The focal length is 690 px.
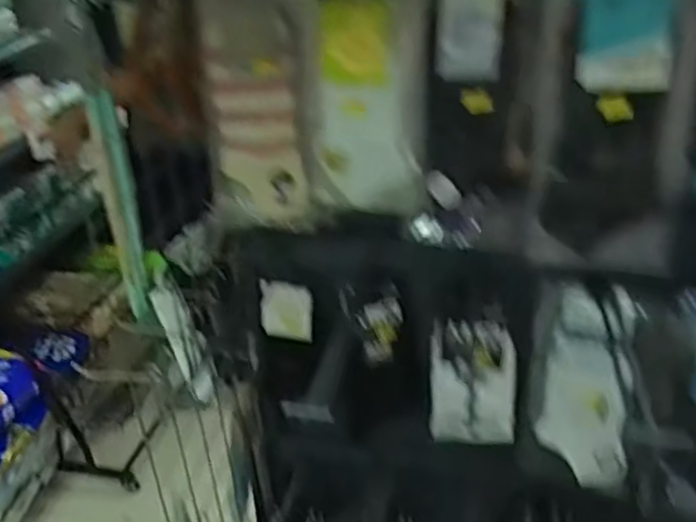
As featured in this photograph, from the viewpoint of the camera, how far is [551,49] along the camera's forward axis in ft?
1.996

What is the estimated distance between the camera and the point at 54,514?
2.150 meters

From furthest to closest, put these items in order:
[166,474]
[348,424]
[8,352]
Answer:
[166,474] → [8,352] → [348,424]

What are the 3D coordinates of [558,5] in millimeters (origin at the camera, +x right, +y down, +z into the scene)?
(170, -209, 589)

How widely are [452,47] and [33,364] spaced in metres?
1.980

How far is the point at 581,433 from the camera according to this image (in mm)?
838

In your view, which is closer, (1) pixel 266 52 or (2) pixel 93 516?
(1) pixel 266 52

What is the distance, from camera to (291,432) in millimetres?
1042

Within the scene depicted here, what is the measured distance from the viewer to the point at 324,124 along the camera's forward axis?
0.626 meters

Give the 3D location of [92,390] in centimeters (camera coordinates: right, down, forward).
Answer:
(-86.9, 44.0, 228.6)

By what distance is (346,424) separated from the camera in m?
0.954

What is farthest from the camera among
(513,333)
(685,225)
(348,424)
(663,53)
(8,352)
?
(8,352)

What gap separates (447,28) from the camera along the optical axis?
2.042 ft

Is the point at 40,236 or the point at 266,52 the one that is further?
the point at 40,236

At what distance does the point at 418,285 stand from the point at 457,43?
344mm

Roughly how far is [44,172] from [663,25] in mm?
2257

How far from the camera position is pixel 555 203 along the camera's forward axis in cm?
65.4

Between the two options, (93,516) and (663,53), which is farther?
(93,516)

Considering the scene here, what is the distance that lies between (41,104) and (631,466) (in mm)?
2150

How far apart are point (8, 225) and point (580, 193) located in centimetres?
205.3

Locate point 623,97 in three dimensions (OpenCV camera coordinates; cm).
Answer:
(22.4, -13.3, 59.2)

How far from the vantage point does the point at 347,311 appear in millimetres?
849

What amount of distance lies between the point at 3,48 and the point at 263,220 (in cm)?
181.4
